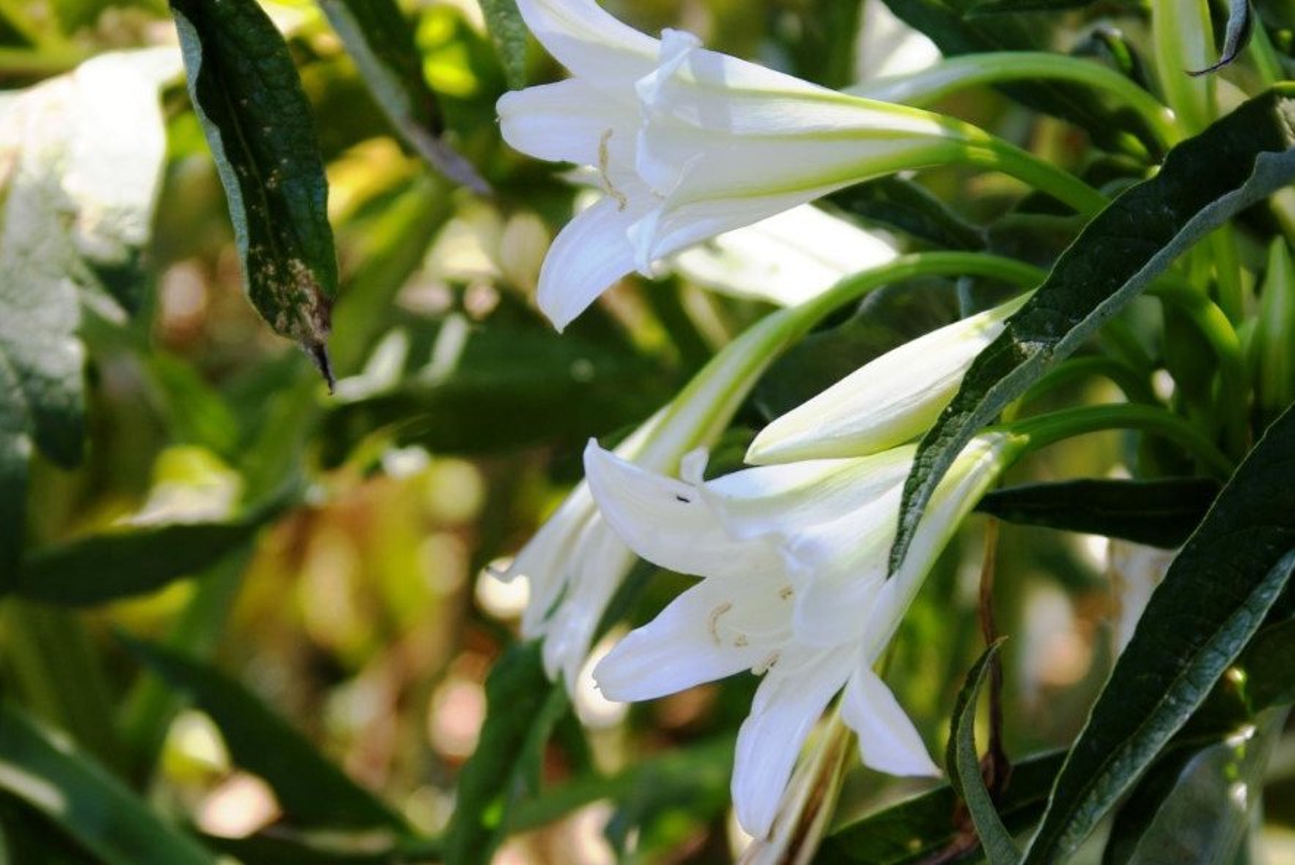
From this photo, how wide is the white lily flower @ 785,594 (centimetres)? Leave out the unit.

9.5

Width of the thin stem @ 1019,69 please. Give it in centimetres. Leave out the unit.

0.6

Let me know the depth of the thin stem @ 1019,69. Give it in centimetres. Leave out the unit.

53.9

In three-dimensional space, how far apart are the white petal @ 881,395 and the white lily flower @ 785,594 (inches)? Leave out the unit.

2.2

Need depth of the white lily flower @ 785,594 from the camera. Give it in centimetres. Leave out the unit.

51.3

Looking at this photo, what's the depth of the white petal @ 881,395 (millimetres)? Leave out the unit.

483

